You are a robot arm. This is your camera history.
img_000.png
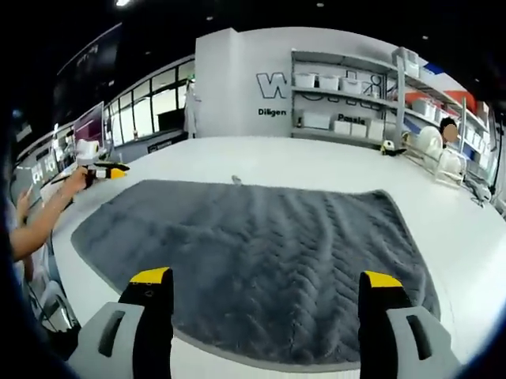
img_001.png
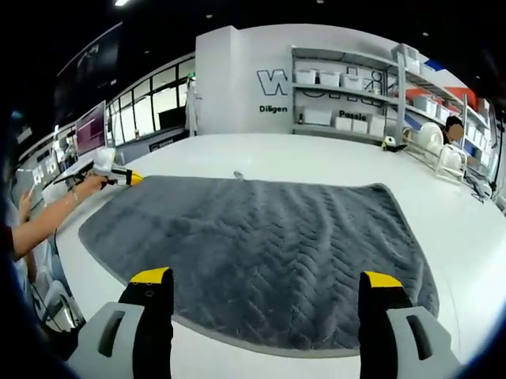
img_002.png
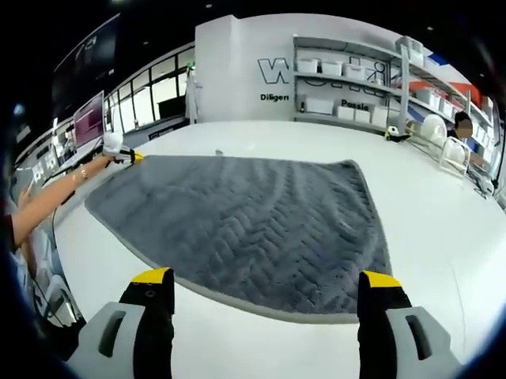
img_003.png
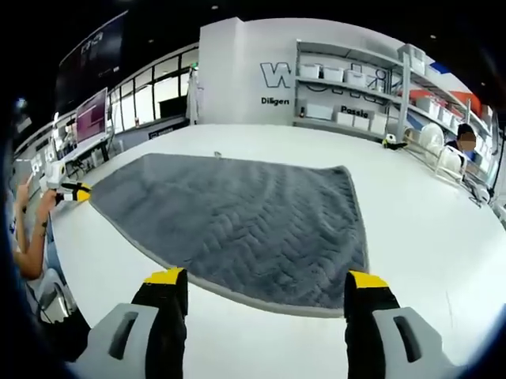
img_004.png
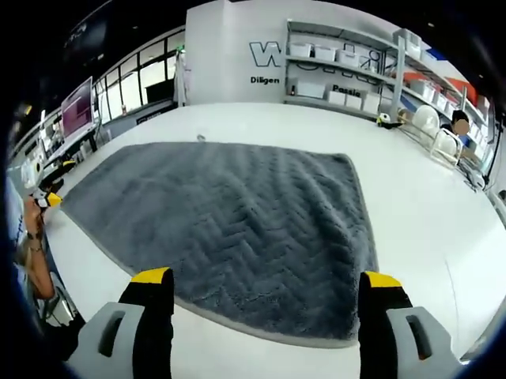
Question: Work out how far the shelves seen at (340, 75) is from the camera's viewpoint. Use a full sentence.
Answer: Looking through the camera, the shelves seen at (340, 75) are about 184.3 centimeters away.

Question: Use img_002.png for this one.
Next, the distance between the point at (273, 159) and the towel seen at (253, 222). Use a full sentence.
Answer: As the crow flies, the point at (273, 159) to the towel seen at (253, 222) is 24.5 centimeters.

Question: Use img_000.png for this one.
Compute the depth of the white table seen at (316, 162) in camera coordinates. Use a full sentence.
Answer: Along the camera's viewing axis, the white table seen at (316, 162) is 56.9 centimeters out.

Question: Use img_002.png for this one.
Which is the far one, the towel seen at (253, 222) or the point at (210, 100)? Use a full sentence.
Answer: Between the towel seen at (253, 222) and the point at (210, 100), the one lying at greater depth is the point at (210, 100).

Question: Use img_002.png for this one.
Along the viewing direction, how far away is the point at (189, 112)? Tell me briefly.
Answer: The point at (189, 112) is at a depth of 226.0 centimeters.

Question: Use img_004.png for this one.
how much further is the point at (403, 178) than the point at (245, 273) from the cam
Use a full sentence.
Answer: The depth of the point at (403, 178) exceeds that of the point at (245, 273) by 15.6 centimeters.

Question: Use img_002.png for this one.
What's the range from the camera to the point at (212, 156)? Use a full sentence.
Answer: The estimated depth of the point at (212, 156) from the camera is 45.7 centimeters.

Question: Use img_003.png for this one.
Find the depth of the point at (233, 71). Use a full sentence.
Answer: The photo places the point at (233, 71) at a depth of 210.0 centimeters.

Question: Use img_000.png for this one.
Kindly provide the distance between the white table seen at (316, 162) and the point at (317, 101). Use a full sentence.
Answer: The distance of the white table seen at (316, 162) from the point at (317, 101) is about 223.4 centimeters.

